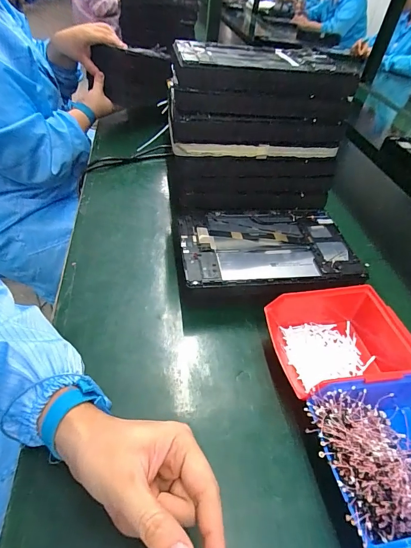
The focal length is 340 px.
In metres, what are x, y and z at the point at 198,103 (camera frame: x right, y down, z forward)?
(-0.010, -0.229, 0.452)

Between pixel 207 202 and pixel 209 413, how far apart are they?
0.328 meters

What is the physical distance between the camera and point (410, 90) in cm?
138.3

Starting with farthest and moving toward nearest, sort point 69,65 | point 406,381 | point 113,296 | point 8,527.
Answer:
point 69,65 > point 113,296 > point 406,381 > point 8,527

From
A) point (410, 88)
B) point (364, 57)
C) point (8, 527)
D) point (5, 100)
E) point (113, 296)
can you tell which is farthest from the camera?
point (364, 57)

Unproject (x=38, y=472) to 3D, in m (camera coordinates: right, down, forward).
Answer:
(-0.146, 0.174, 0.294)

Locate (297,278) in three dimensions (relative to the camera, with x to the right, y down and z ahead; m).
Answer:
(0.117, 0.005, 0.428)

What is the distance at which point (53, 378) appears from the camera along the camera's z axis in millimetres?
288

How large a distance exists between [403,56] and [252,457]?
1.887 meters

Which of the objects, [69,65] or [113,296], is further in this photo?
[69,65]

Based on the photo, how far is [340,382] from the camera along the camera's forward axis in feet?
1.029

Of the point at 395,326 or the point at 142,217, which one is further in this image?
the point at 142,217

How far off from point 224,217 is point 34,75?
0.509 meters

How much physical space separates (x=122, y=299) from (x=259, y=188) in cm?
27.3

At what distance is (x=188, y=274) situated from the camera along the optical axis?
418mm

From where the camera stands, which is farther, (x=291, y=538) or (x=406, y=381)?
(x=406, y=381)

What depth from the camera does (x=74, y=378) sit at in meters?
0.292

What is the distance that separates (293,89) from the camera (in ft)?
1.457

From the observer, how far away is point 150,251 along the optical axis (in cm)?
52.2

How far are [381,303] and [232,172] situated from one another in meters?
0.276

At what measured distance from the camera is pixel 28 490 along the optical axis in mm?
285

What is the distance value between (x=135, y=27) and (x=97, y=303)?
111.1cm

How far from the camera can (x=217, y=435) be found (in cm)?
33.2
